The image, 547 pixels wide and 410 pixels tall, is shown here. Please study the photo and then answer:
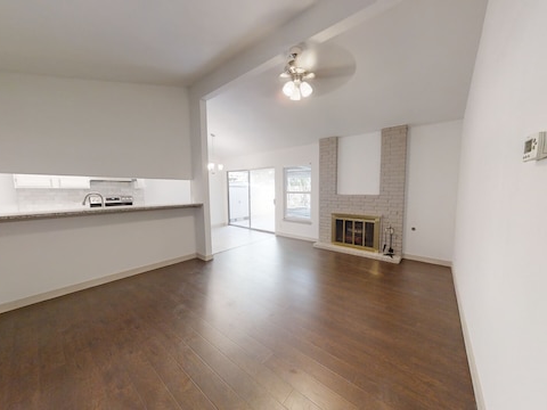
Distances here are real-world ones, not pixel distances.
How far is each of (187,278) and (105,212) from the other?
1.43 metres

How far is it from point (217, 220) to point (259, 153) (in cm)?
281

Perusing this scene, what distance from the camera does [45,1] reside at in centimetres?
194

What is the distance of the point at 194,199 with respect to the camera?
4.32 meters

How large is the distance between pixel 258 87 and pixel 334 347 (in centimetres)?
370

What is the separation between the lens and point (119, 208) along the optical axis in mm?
3390

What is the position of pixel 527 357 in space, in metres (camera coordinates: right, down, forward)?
(0.96, 0.57, 0.75)

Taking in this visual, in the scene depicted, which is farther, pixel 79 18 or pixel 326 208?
pixel 326 208

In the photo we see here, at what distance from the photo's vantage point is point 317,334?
6.70ft

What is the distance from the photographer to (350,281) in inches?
121

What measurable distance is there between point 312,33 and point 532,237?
2252 mm

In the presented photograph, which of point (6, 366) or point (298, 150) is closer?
point (6, 366)

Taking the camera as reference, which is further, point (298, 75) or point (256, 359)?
point (298, 75)

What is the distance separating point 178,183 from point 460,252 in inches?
232

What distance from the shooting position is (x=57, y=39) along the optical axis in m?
2.36

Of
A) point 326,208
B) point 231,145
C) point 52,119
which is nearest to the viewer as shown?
point 52,119

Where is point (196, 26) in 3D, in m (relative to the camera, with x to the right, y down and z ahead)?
(-0.74, -1.78, 2.33)

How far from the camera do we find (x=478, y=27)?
6.37 feet

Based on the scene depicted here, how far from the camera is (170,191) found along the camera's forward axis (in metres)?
5.96

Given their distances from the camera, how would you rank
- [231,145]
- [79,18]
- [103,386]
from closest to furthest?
[103,386] < [79,18] < [231,145]

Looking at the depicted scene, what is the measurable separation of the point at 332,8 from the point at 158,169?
10.6ft

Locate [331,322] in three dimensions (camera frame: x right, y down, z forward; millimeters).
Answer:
(602, 1183, 2197)

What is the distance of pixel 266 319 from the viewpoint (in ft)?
7.64
